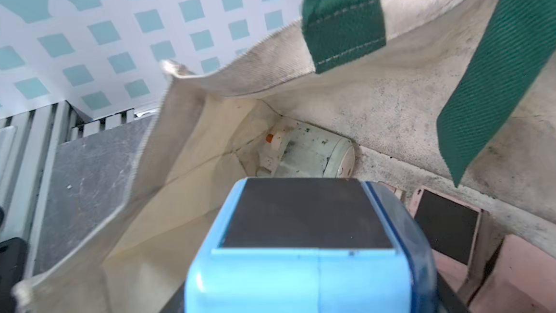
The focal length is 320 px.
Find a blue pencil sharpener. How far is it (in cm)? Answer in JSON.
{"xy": [309, 305], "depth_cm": 6.7}
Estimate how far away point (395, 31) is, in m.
0.157
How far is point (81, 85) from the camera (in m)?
0.477
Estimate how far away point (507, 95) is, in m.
0.153
